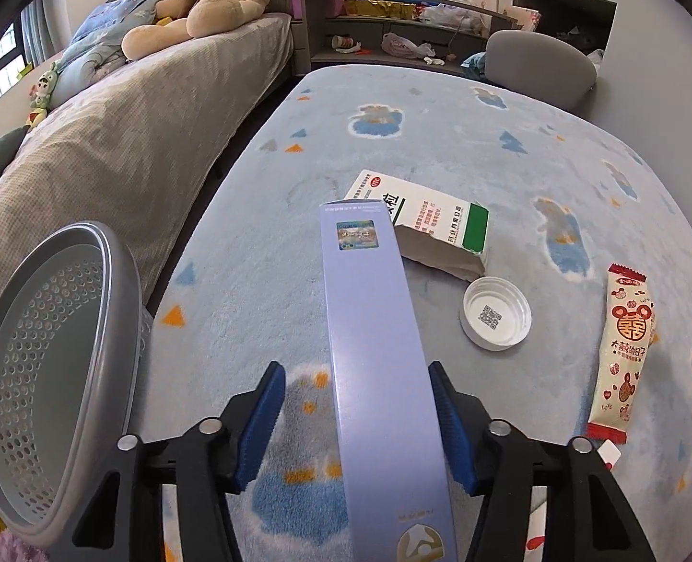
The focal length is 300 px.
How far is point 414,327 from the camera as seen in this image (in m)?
0.10

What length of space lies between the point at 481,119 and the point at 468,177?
146 millimetres

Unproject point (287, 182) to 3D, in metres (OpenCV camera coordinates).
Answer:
(-0.044, -0.074, 0.210)

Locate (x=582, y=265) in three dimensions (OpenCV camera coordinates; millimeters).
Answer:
(175, -15, 168)

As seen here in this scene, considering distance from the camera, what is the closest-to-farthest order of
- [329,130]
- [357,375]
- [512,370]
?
[357,375], [512,370], [329,130]

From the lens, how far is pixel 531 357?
0.13m

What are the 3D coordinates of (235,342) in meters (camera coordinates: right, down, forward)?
(-0.057, 0.031, 0.141)

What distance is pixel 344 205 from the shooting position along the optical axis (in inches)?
5.12

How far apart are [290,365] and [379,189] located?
104 millimetres

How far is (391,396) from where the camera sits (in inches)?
3.32

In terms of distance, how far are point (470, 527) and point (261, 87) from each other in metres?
1.30

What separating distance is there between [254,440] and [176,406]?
0.07 metres

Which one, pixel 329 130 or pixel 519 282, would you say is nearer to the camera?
pixel 519 282

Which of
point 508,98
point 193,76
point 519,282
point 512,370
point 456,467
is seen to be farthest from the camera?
point 193,76

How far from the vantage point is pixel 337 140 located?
24.4 cm

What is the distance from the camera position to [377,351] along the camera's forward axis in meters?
0.09

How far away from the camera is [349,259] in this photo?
113 mm

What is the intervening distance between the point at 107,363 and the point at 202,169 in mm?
794

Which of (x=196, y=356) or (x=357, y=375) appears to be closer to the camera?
(x=357, y=375)

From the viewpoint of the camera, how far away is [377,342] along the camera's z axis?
3.71 inches

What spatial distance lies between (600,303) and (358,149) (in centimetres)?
22.6

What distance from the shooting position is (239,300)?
0.15 meters
